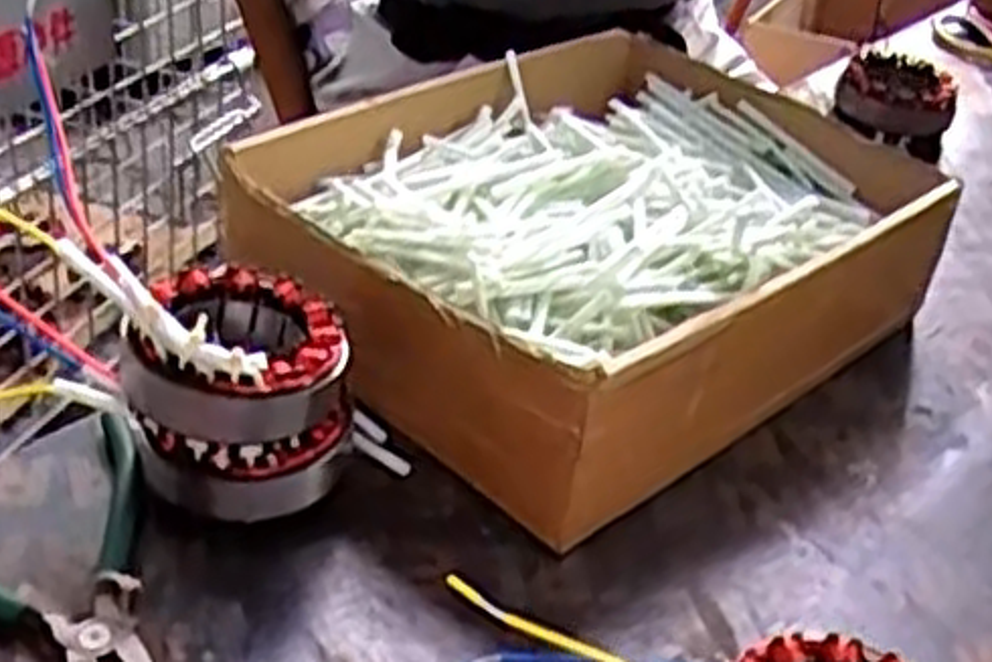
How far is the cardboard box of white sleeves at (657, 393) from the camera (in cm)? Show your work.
Endpoints: (224, 245), (957, 184)
Physical size: about 38.7 cm
Size in pixels = sqrt((957 - 224)^2 + (245 - 184)^2) = 736 px
Focal length: about 1310 px
Depth = focal length * physical size / size in pixels = 1310 * 38.7 / 736 = 68.9 cm
